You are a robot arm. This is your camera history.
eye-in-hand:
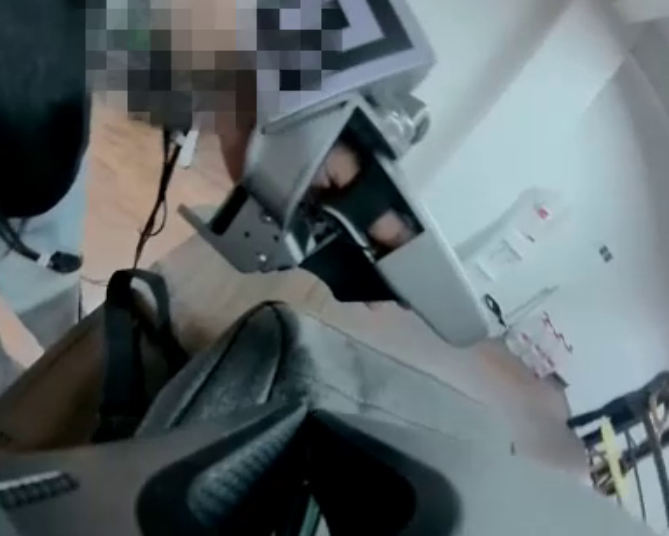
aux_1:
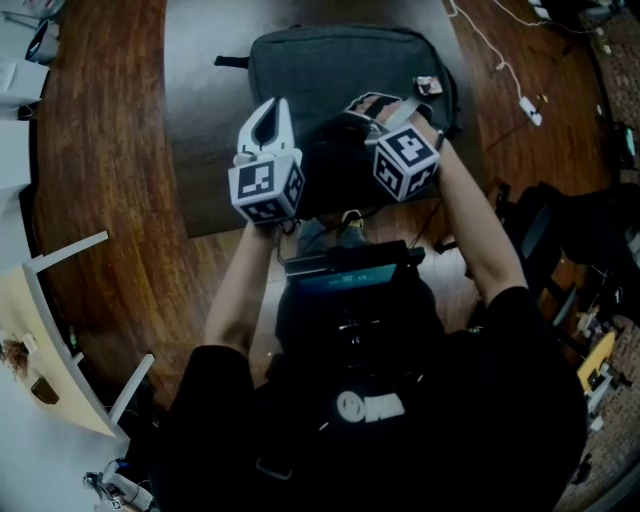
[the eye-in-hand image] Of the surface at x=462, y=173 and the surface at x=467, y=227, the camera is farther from the surface at x=467, y=227.
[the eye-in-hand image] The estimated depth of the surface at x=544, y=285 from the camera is 2.3 m.
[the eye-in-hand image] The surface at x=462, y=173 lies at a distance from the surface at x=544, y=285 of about 1.5 m.
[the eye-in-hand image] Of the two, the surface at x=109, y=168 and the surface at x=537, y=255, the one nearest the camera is the surface at x=109, y=168.
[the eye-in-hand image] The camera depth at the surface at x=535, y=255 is 2.2 m.
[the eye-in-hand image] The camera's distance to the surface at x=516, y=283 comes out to 2.4 m.
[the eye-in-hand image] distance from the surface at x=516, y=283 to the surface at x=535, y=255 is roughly 0.3 m
